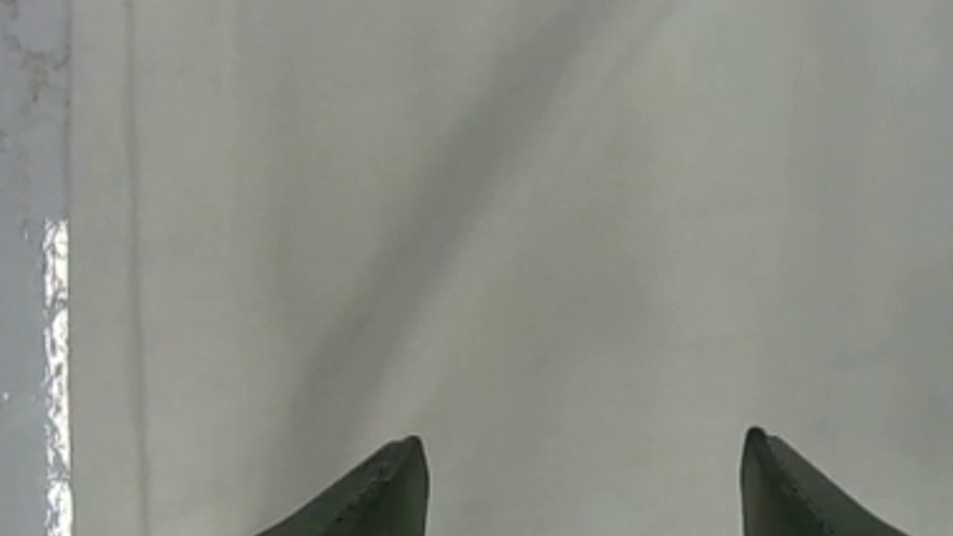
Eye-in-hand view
how far do I still have to push forward to be even with the cloth at pixel <572, 106>
a. 88mm b. 171mm
b
To get my fingers lined up with the cloth at pixel <572, 106>, which way and how far do I move sideways?
3mm left
